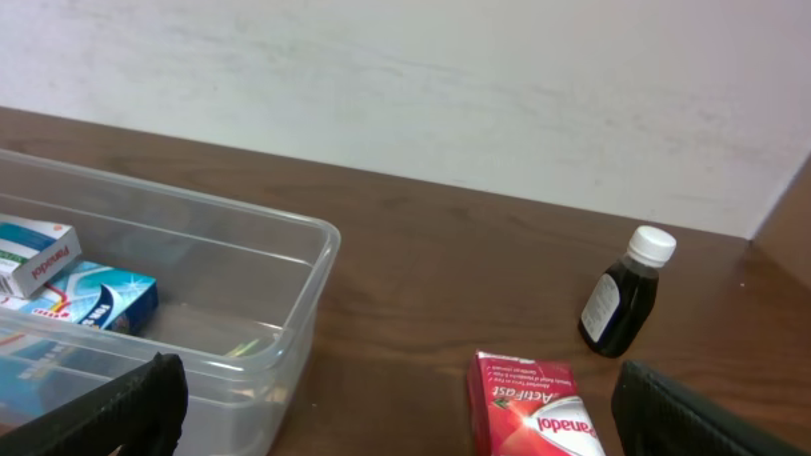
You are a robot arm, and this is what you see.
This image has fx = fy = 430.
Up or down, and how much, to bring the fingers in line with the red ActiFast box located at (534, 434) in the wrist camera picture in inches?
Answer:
Down by 5.4 inches
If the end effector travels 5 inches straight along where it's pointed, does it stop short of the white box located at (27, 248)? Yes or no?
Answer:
Yes
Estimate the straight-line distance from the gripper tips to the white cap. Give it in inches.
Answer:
11.9 inches
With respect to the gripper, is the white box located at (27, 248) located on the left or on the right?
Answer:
Left
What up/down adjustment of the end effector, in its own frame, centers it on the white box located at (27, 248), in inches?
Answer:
Down by 1.9 inches
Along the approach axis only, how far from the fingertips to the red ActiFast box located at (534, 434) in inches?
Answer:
4.2 inches
